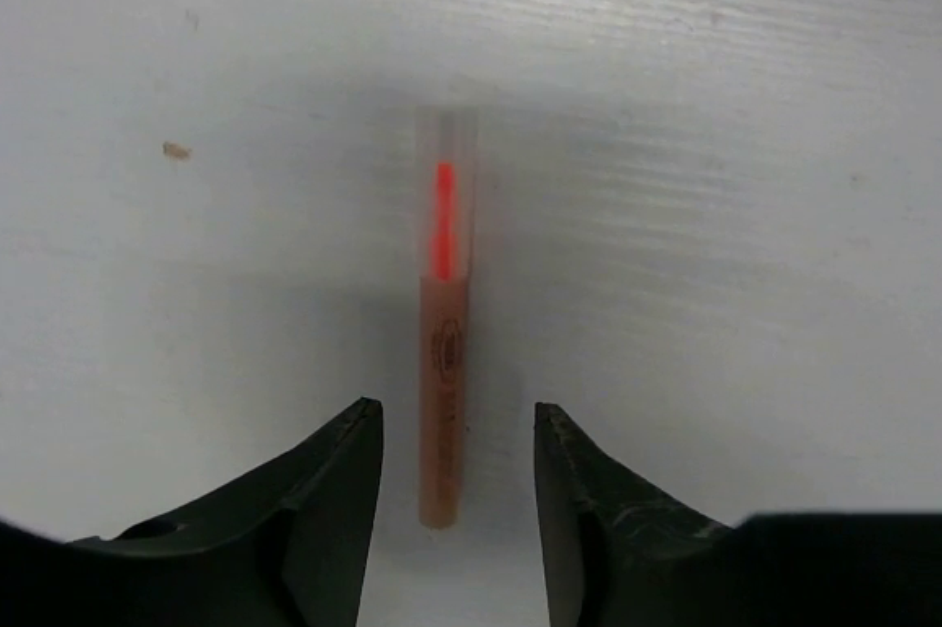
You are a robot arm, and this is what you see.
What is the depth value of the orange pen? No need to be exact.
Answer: around 15 centimeters
